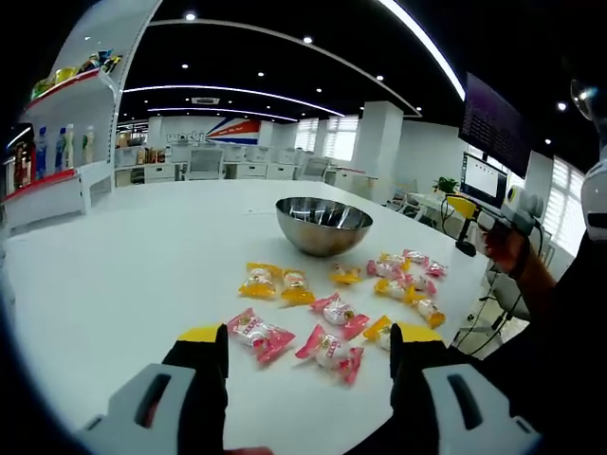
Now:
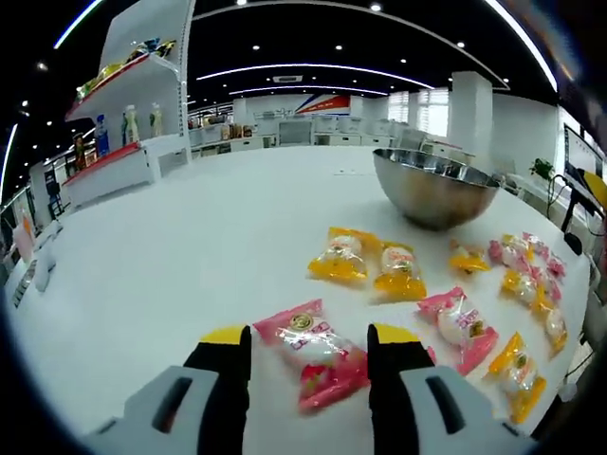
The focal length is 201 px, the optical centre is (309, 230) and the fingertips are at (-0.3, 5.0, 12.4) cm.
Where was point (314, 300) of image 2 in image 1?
[248, 308]
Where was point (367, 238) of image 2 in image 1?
[273, 269]
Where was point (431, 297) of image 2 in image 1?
[318, 300]
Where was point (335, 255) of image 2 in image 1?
[255, 281]
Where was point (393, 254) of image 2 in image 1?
[290, 277]
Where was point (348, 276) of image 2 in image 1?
[265, 293]
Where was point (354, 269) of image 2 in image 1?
[268, 289]
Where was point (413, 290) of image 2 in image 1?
[305, 298]
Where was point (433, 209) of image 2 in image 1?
[318, 246]
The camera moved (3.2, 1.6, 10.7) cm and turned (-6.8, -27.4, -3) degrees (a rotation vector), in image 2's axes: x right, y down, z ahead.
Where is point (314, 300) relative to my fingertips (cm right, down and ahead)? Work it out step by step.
Same point in image 1: (248, 308)
Lens distortion: too large to triangulate
Estimated depth ≈ 13.7 cm
Right of the camera ≈ 0.3 cm
Down from the camera ≈ 5.0 cm
From the fingertips = (right, down, depth) − fingertips = (0.3, 5.0, 13.7) − (-0.3, 5.0, 12.4) = (0.6, 0.0, 1.3) cm
Would closing now pinch that exact spot? maybe
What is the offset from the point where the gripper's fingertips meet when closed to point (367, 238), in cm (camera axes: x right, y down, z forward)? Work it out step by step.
Same point in image 1: (273, 269)
Lens distortion: small
With the camera's turn undone = (273, 269) rotated by (6.8, 27.4, 3) degrees = (370, 246)
Disparity in y = 246 − 238 = 8 px, too small to triangulate
Estimated depth ≈ 20.6 cm
Right of the camera ≈ 6.1 cm
Down from the camera ≈ 0.8 cm
From the fingertips = (right, down, depth) − fingertips = (6.1, 0.8, 20.6) − (-0.3, 5.0, 12.4) = (6.4, -4.2, 8.2) cm
Would closing now pinch that exact spot? no
